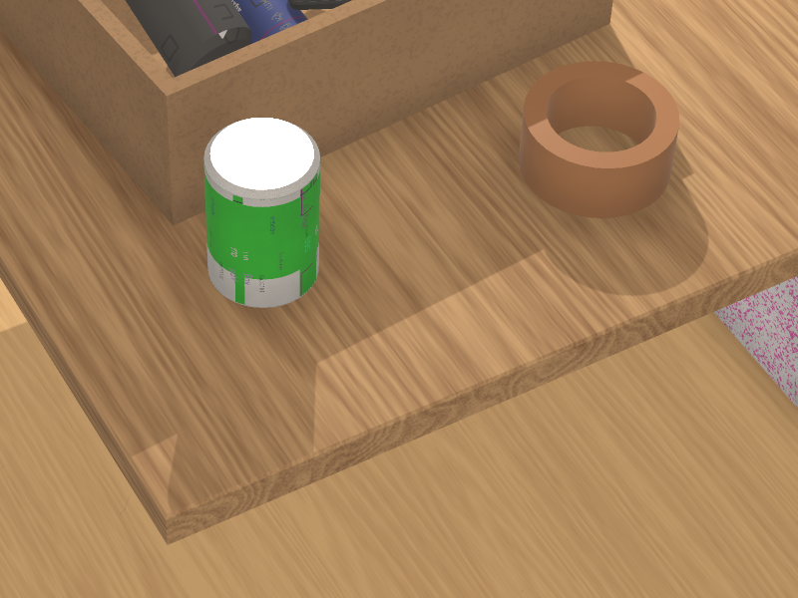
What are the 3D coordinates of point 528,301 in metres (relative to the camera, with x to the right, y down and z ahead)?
(0.086, 0.002, 1.619)

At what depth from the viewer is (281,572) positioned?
2.237 m

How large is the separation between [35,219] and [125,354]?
0.138 metres

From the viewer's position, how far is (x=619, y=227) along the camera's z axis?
1.668 meters

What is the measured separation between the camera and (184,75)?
1.580 m

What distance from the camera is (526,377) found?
1590mm

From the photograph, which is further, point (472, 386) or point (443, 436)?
point (443, 436)

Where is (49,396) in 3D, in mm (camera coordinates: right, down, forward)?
(-340, 95, 2370)

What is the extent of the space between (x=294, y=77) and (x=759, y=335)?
0.904m

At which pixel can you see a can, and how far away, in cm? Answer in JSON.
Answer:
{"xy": [262, 211], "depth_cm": 153.5}

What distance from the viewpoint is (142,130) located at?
162.8 centimetres

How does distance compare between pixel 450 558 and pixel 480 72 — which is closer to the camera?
pixel 480 72

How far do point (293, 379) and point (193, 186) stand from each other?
164 millimetres

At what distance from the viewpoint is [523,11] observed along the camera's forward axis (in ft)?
5.696

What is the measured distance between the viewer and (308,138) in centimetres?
155.9

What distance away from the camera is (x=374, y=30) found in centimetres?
165.0

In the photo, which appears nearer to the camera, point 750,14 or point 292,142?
point 292,142

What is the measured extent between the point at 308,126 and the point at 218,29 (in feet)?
0.295
